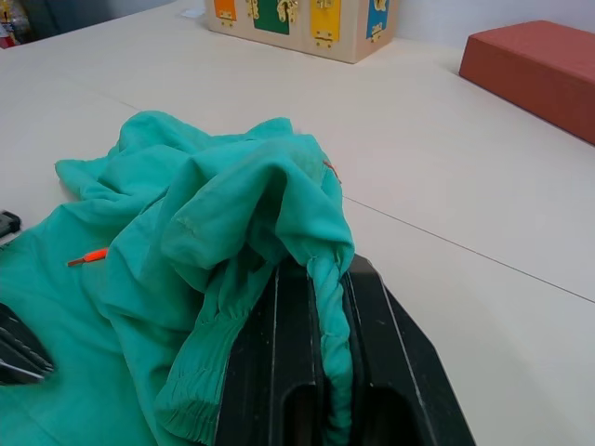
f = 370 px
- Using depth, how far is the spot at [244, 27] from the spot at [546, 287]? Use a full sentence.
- The distance of the spot at [244, 27] from the spot at [546, 287] is about 56.1 centimetres.
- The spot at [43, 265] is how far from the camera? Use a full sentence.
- The camera is separated from the spot at [43, 265] by 21.3 centimetres.
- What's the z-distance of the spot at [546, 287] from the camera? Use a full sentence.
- In camera coordinates, the spot at [546, 287] has a depth of 22.1 centimetres.
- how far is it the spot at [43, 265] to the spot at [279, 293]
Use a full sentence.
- The straight-line distance between the spot at [43, 265] and the spot at [279, 293] is 20.9 centimetres.
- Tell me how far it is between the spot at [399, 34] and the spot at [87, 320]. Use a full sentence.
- The distance separating the spot at [399, 34] and the spot at [87, 320] is roughly 58.0 centimetres.
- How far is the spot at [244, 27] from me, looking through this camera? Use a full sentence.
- Relative to the camera, the spot at [244, 27] sits at a depth of 58.7 centimetres.
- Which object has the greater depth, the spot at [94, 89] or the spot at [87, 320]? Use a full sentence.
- Checking the spot at [94, 89] against the spot at [87, 320], the farther from the camera turns out to be the spot at [94, 89].
